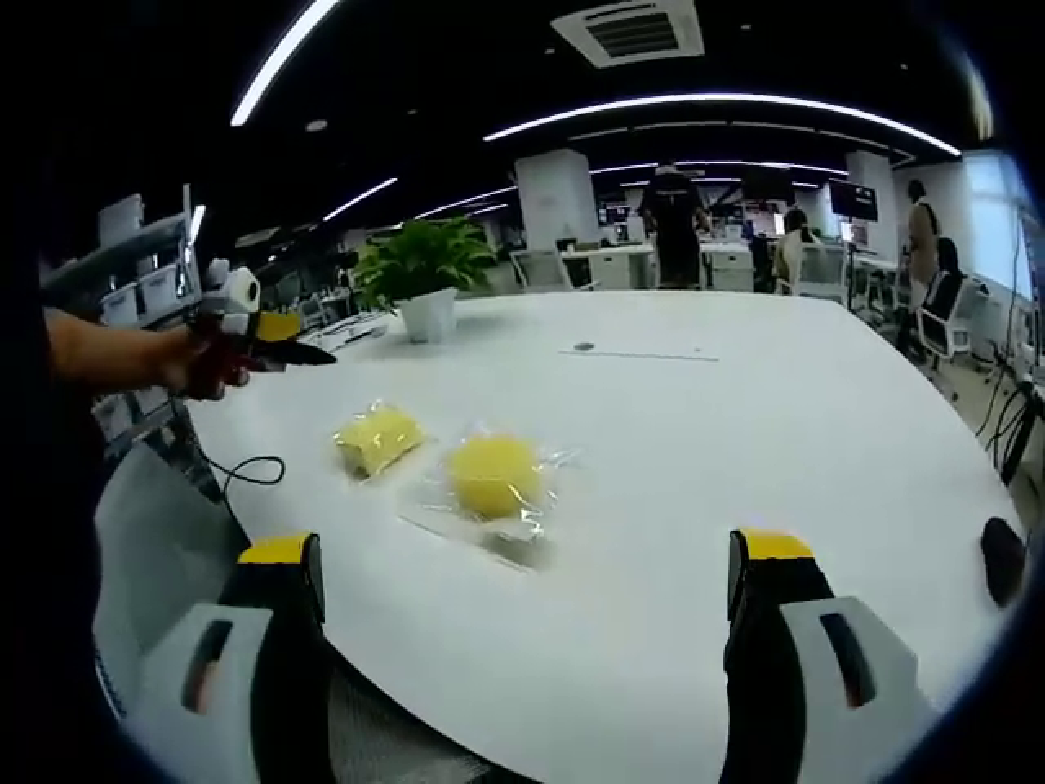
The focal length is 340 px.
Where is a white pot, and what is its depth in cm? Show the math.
Pixel: (430, 317)
Endpoints: (405, 326), (454, 312)
Apparent size = √((454 − 405)² + (326 − 312)²) = 51 px
Real size ≈ 13.5 cm
Depth = focal length × real size / apparent size = 340 × 13.5 / 51 = 90.0 cm
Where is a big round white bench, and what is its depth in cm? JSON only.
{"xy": [784, 425], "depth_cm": 31.0}
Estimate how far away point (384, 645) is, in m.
0.170
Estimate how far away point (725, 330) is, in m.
0.622
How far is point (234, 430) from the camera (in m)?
0.560
